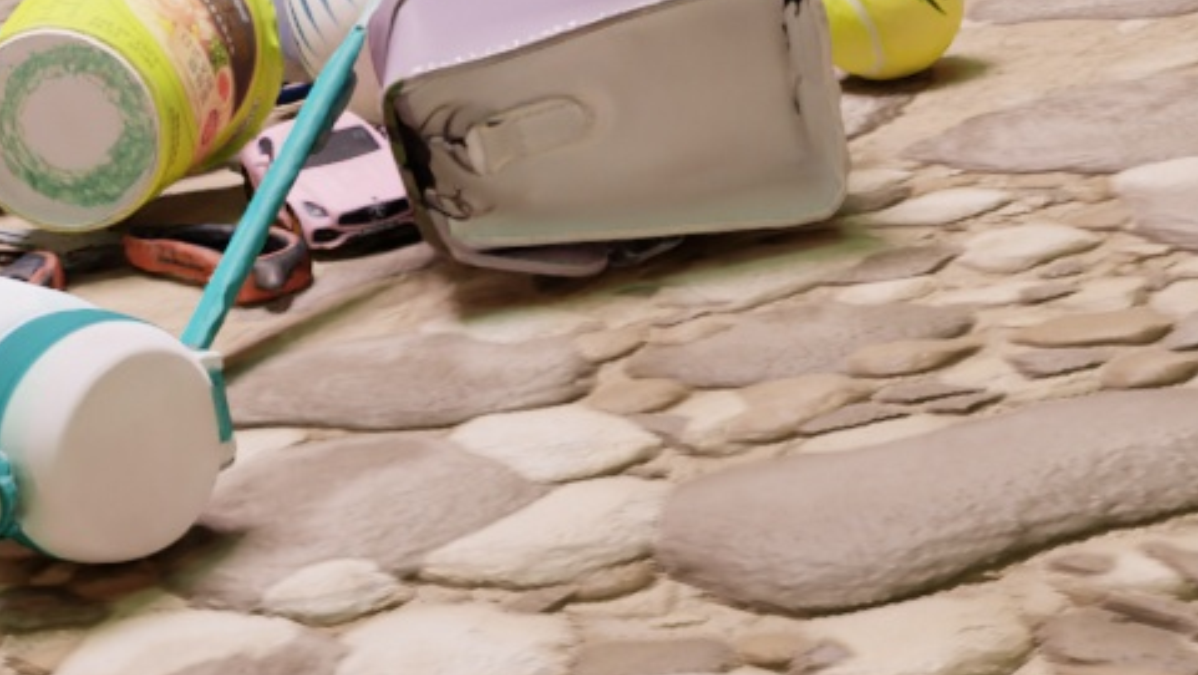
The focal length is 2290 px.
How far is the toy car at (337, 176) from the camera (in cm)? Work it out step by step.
Edges: (237, 169), (400, 170)
Physical span ≈ 6.1 cm
Span in the image = √((400 - 237)² + (170 - 169)²) = 163 px
Depth = focal length × physical span / span in the image = 2290 × 6.1 / 163 = 85.7 cm
